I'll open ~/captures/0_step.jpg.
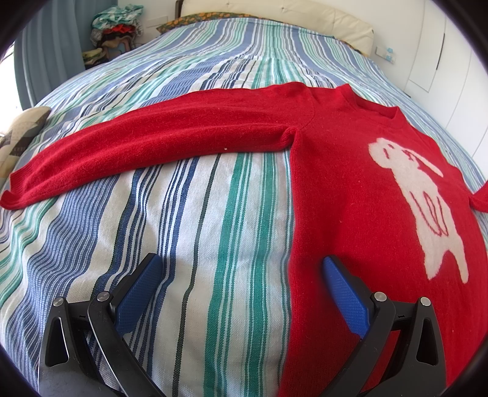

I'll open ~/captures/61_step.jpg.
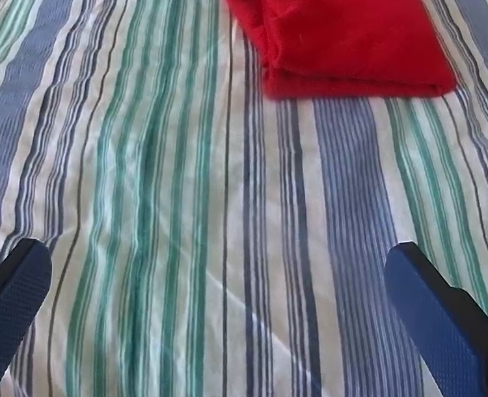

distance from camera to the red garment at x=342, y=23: 328 mm
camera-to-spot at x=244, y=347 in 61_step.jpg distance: 243 mm
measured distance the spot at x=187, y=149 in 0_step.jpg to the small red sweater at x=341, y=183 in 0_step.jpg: 116 mm
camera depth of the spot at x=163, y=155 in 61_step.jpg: 306 mm
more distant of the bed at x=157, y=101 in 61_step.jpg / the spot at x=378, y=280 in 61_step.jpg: the bed at x=157, y=101 in 61_step.jpg
